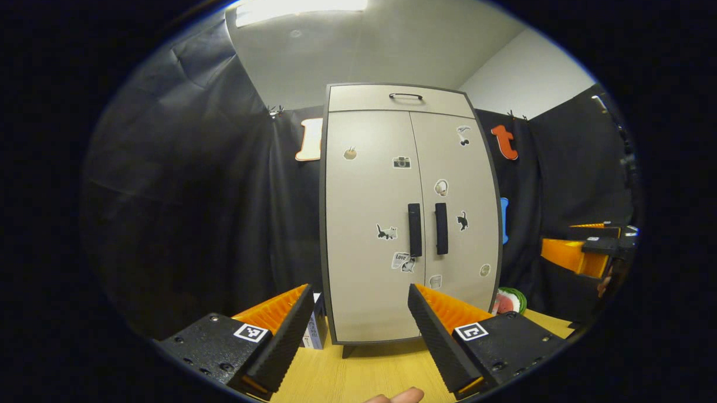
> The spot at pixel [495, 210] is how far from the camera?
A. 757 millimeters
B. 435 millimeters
B.
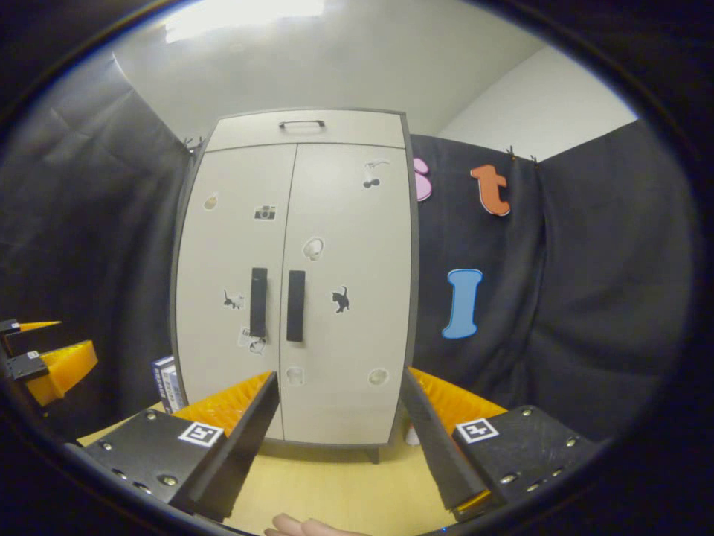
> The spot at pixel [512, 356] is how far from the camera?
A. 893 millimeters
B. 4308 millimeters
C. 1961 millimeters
A.
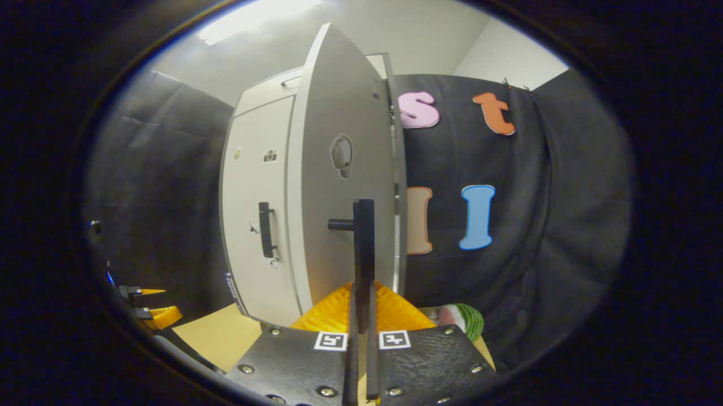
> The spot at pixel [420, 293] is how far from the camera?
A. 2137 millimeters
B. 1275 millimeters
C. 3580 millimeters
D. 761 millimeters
D.
